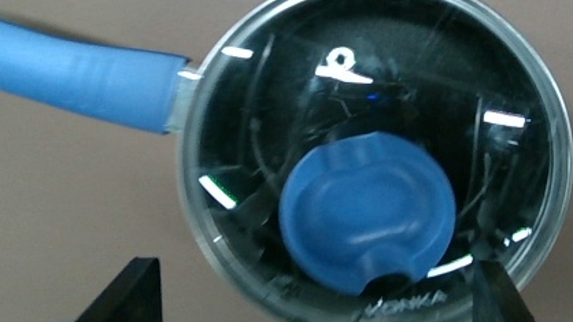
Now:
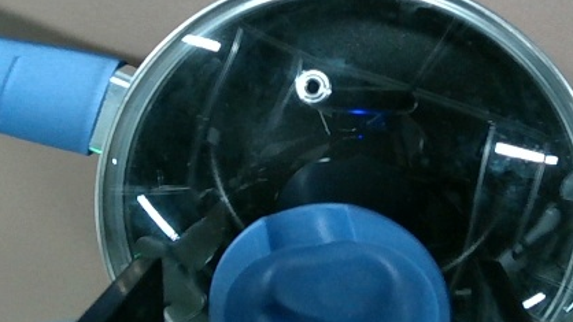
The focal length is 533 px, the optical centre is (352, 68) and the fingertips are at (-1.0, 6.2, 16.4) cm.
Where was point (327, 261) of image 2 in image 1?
[365, 177]
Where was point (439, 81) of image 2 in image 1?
[435, 62]
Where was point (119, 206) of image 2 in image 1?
[193, 180]
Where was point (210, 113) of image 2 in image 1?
[251, 104]
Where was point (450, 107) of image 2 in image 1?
[445, 84]
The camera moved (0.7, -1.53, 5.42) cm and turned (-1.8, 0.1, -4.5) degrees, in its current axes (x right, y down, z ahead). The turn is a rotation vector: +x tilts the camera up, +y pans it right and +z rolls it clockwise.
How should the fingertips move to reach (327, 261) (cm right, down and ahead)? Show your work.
Same point in image 1: (365, 177)
Lens distortion: small
With the camera's turn undone = (365, 177) rotated by (1.8, -0.1, 4.5) degrees = (356, 160)
Parallax in y = 160 - 261 = -101 px
Pixels from centre = 160 - 68 = 92 px
Depth = (focal length × move down - pixels from centre × move ahead) / parallax = (533 × (-1.53) - 92 × 5.42) / (-101) = (-815.49 - 498.64) / (-101) = -1314.13 / (-101) = 13.0 cm
Right of the camera = (x - centre x) × depth / focal length = (327 - 352) × 13.0 / 533 = -0.6 cm
Down from the camera = (y - centre y) × depth / focal length = (261 - 68) × 13.0 / 533 = 4.7 cm
From the fingertips = (right, down, depth) - fingertips = (-0.6, 4.7, 13.0) - (-1.0, 6.2, 16.4) = (0.4, -1.5, -3.4) cm
Between the fingers? maybe
